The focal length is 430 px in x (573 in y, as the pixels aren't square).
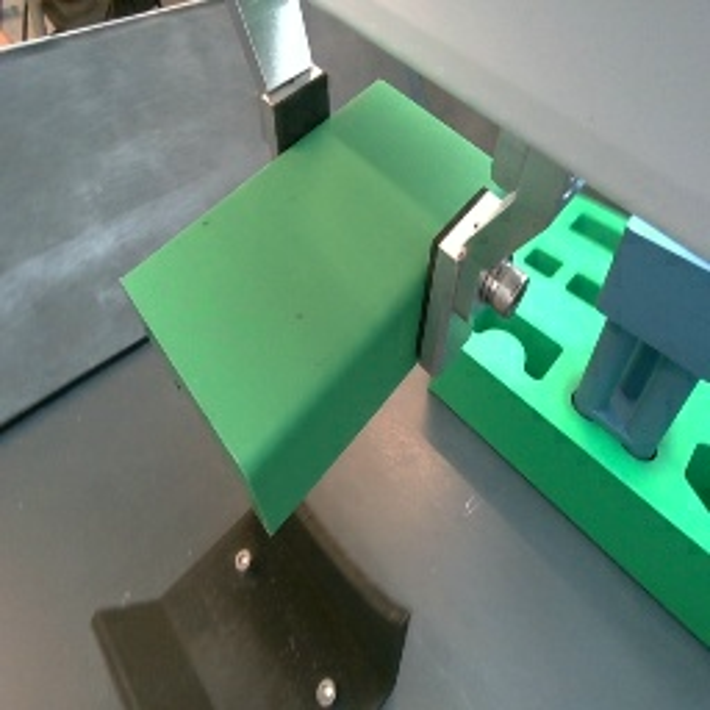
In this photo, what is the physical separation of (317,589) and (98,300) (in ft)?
0.847

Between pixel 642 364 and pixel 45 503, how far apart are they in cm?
39.5

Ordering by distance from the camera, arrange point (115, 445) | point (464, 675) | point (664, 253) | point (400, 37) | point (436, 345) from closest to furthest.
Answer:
point (400, 37)
point (436, 345)
point (664, 253)
point (464, 675)
point (115, 445)

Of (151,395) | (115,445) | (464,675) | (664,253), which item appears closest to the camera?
(664,253)

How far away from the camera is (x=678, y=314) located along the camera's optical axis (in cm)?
21.1

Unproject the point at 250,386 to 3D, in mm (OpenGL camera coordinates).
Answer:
(-23, -6, -104)

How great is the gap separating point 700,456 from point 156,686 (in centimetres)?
33.3

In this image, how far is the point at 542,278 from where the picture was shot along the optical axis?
35.9 centimetres

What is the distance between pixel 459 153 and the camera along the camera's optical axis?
13.8 centimetres

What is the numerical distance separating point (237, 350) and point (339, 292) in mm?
29

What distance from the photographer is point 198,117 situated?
0.424 m

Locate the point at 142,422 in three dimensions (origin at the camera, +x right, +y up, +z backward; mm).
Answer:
(-157, -39, -332)

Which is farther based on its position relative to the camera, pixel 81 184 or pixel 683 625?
pixel 81 184

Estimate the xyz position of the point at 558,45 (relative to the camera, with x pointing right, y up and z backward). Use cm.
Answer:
(3.1, 3.4, -6.3)

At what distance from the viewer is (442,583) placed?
0.879 feet

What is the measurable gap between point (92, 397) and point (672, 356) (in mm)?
393

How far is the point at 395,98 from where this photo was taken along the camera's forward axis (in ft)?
0.498

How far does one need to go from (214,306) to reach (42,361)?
301 mm

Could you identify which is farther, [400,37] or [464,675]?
[464,675]

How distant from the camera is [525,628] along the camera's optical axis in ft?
0.833

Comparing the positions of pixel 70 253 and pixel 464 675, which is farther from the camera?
pixel 70 253

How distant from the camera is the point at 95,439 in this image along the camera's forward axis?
1.059ft

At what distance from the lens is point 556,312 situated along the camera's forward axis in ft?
1.096
